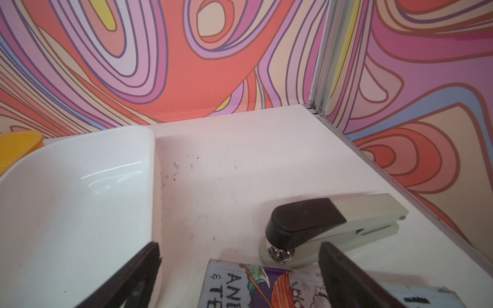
1. Viewed in portrait after an anticlockwise quarter-turn, does the stapler @ (333, 226) lie toward the bottom or top?
1. top
2. bottom
1.
2. Does a rightward nudge carry the white tub @ (74, 192) away from the centre or toward the centre of the image?
1. away from the centre
2. toward the centre
2.
